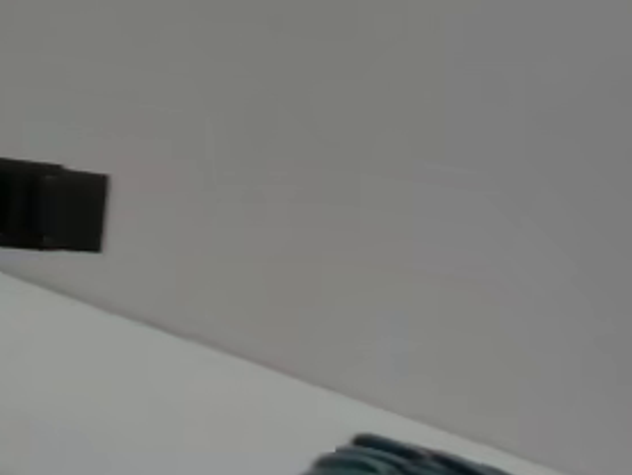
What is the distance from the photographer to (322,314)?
0.534 m

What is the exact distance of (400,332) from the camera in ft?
1.693

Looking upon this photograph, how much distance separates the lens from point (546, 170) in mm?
472

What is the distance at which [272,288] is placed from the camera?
1.786 feet

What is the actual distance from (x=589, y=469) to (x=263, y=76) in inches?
7.32

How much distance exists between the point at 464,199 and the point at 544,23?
2.64 inches

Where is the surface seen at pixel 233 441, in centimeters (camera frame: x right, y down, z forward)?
(-2.8, 7.0, 46.8)

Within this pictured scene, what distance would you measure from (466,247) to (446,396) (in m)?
0.057

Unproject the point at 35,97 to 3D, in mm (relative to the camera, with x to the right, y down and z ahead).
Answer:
(-122, -61, 593)

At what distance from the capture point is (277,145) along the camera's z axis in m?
0.530

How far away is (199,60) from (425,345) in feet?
0.467

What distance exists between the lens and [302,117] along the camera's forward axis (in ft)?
1.710

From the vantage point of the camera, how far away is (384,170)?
0.506 metres

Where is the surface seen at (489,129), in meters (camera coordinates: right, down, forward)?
(0.059, -0.037, 0.481)

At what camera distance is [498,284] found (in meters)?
0.490

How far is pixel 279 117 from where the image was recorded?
1.726 feet

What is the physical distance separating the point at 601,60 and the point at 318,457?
15.9 centimetres

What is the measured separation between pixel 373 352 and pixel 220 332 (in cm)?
7.1
